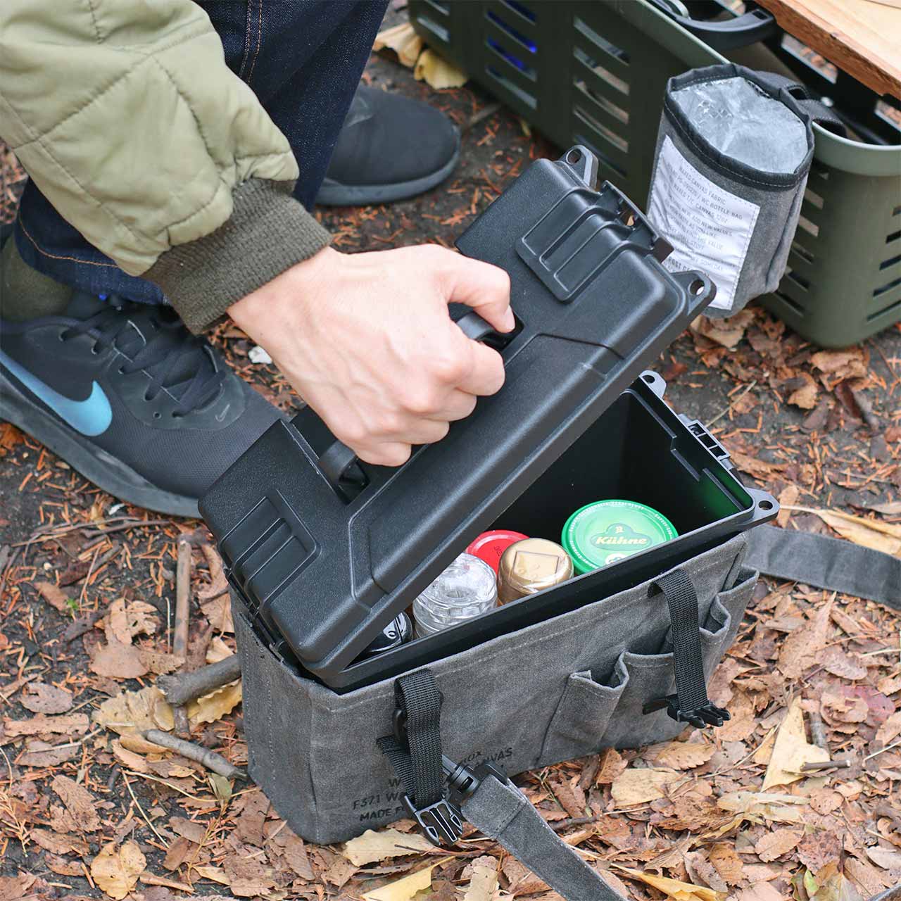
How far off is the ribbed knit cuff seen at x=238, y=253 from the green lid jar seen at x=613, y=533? approx 316 mm
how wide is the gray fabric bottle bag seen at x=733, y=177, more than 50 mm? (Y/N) Y
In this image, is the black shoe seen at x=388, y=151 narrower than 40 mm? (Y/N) N
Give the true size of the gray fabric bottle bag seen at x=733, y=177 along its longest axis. I'd put the gray fabric bottle bag seen at x=733, y=177 at 174 mm.
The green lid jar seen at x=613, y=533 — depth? About 1008 mm from the camera.
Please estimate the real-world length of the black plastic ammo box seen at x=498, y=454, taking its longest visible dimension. Estimated 299 mm.
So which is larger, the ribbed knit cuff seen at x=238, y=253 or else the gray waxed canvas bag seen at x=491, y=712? my pick is the gray waxed canvas bag
